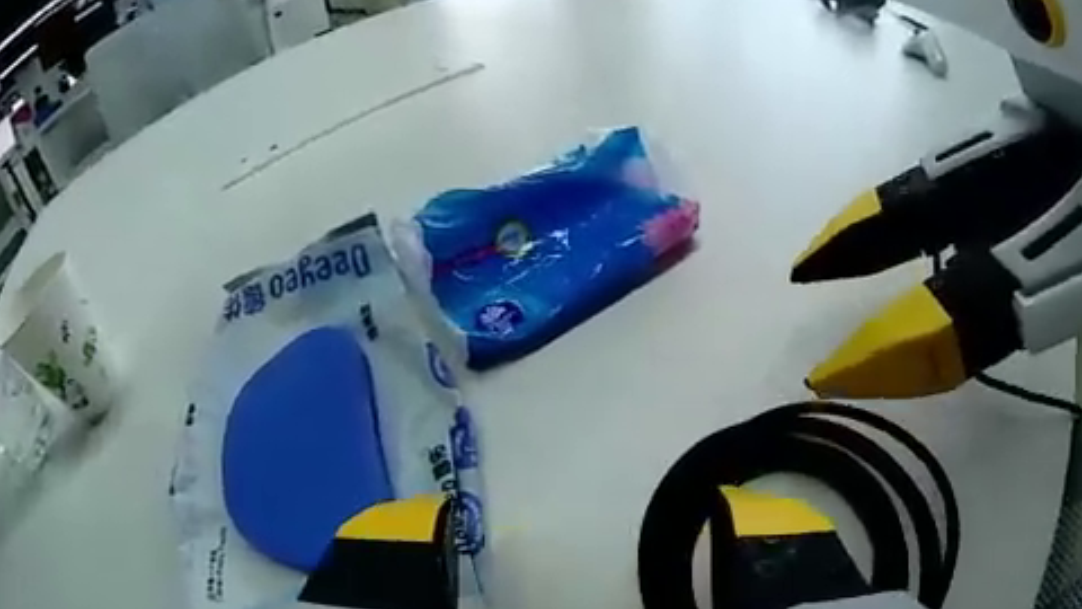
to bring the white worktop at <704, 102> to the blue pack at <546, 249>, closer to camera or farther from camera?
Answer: Closer
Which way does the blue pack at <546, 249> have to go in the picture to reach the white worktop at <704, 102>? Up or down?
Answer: Up
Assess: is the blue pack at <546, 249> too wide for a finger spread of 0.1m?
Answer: No
